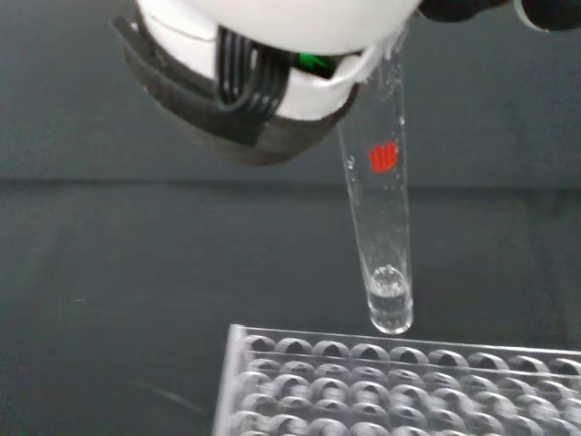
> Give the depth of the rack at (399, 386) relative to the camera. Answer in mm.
394 mm
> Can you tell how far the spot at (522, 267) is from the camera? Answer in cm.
47.0 cm
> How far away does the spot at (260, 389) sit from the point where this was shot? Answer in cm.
40.1 cm
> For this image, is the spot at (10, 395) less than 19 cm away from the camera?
No
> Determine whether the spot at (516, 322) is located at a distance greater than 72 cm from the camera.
No
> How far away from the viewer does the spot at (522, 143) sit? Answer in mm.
556 mm
